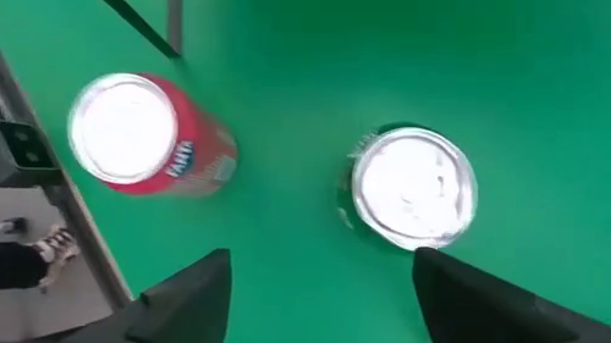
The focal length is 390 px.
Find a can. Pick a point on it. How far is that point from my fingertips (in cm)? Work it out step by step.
Where the fingertips would meet: at (320, 263), depth ≈ 10.9 cm
Can: at (149, 143), depth ≈ 19.9 cm
Ahead = object depth − fingertip depth = 19.9 − 10.9 = 9.0 cm
Right of the fingertips ≈ -7.8 cm
Down from the fingertips ≈ -4.5 cm
Distance = √(ahead² + right² + down²) = √(9.0² + (-7.8)² + (-4.5)²) = 12.7 cm
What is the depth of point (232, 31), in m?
0.317
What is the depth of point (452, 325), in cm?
8.5
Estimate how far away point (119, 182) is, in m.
0.200
